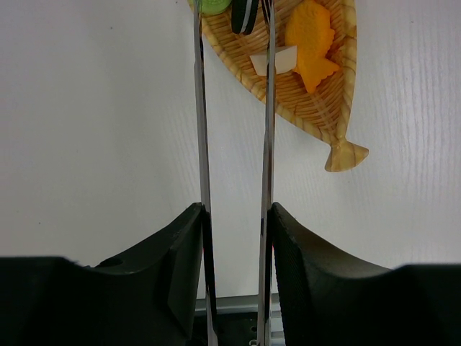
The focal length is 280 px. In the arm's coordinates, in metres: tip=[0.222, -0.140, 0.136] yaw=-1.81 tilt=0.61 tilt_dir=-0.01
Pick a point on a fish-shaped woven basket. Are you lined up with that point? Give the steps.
Fish-shaped woven basket: at (320, 113)
Spot straight below the gripper: (257, 157)
Gap right in the picture ≈ 0.051 m
Gap up in the picture ≈ 0.044 m
Picture right, in the arm's axes = (cos(yaw), sin(yaw)) = (cos(-1.81), sin(-1.81)) = (-0.237, -0.972)
Picture up, in the arm's axes = (-sin(yaw), cos(yaw)) = (0.972, -0.237)
Move = gap right × picture right + gap up × picture up = 0.051 × (-0.237, -0.972) + 0.044 × (0.972, -0.237) = (0.031, -0.060) m
Goal = tip + move = (0.222, -0.140) + (0.031, -0.060) = (0.253, -0.200) m
Distance to move = √(0.031² + (-0.060)²) = 0.068 m
Lined up (within 0.02 m)? 0.068 ≥ 0.02, so no
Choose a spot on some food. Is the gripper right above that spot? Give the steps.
Food: at (310, 32)
Spot straight below the gripper: (257, 157)
Gap right in the picture ≈ 0.040 m
Gap up in the picture ≈ 0.102 m
Picture right, in the arm's axes = (cos(yaw), sin(yaw)) = (cos(-1.81), sin(-1.81)) = (-0.237, -0.972)
Picture up, in the arm's axes = (-sin(yaw), cos(yaw)) = (0.972, -0.237)
Move = gap right × picture right + gap up × picture up = 0.040 × (-0.237, -0.972) + 0.102 × (0.972, -0.237) = (0.090, -0.063) m
Goal = tip + move = (0.222, -0.140) + (0.090, -0.063) = (0.312, -0.203) m
Distance to move = √(0.090² + (-0.063)²) = 0.110 m
Lined up (within 0.02 m)? 0.110 ≥ 0.02, so no
